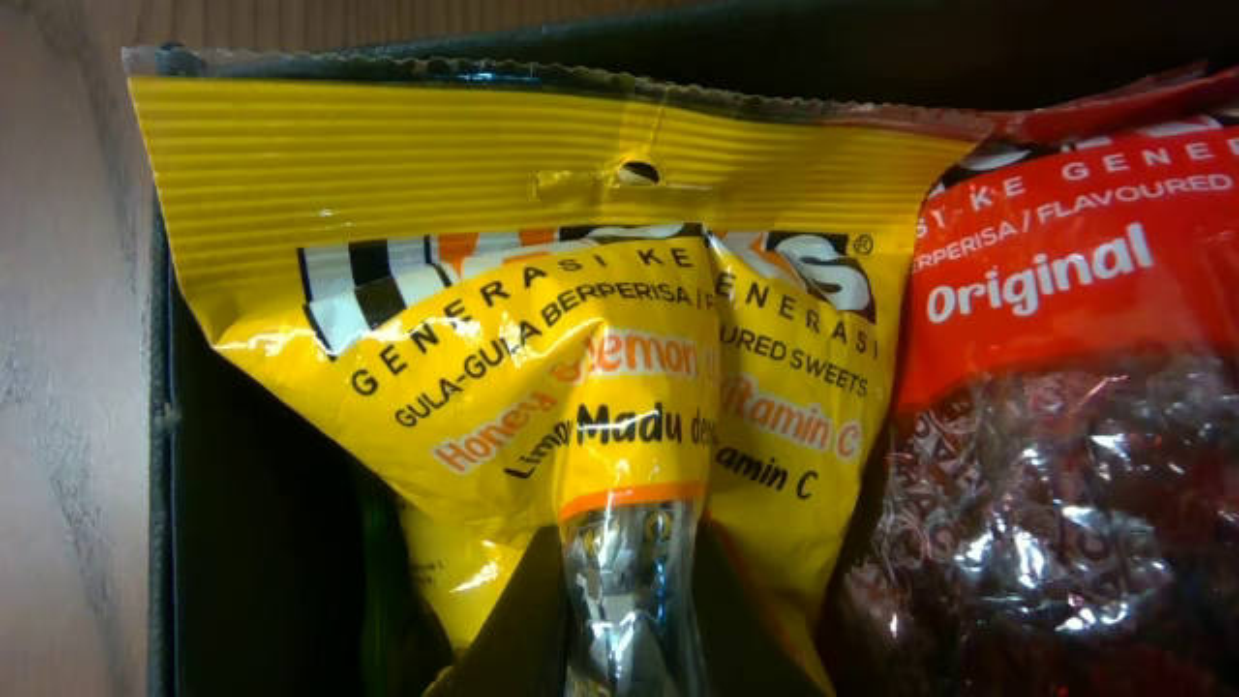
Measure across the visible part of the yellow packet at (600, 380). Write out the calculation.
Real size ≈ 9.6 cm
Edges: (207, 333), (879, 415)
Size in pixels = sqrt((879 - 207)^2 + (415 - 333)^2) = 677 px
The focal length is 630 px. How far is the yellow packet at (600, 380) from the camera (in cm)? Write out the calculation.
Depth = focal length * real size / size in pixels = 630 * 9.6 / 677 = 8.9 cm
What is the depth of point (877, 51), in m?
0.099
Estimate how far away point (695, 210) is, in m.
0.090
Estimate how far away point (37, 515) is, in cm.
15.6
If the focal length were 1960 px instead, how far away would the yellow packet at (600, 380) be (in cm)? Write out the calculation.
Depth = focal length * real size / size in pixels = 1960 * 9.6 / 677 = 27.8 cm
